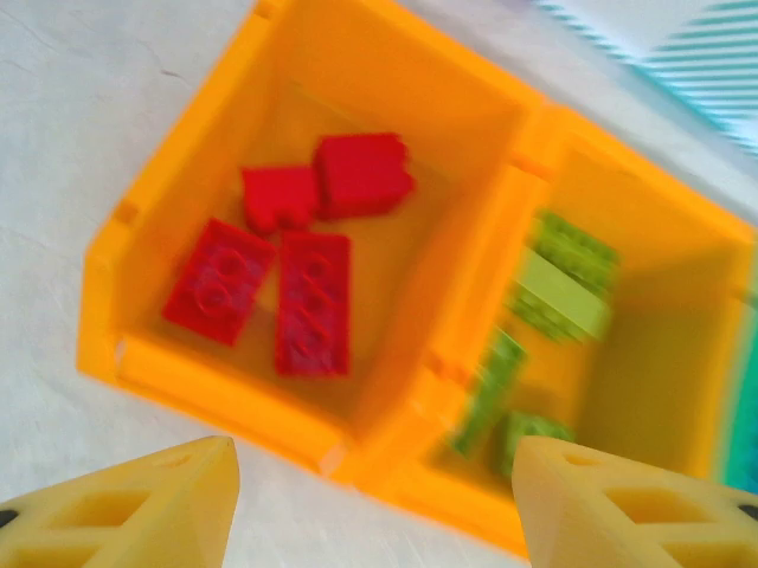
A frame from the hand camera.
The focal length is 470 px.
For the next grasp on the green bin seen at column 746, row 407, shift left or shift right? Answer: right
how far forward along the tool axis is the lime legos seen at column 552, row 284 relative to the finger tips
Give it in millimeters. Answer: 138 millimeters
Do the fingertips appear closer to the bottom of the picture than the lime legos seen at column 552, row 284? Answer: yes
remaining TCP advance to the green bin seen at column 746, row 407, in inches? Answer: 3.2 inches
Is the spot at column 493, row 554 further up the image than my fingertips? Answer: no
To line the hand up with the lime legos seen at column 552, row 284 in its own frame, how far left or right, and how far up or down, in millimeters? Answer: right: 89 millimeters, then down: 28 millimeters
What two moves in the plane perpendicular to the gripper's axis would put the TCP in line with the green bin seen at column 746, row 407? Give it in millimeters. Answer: right: 156 millimeters, then down: 58 millimeters
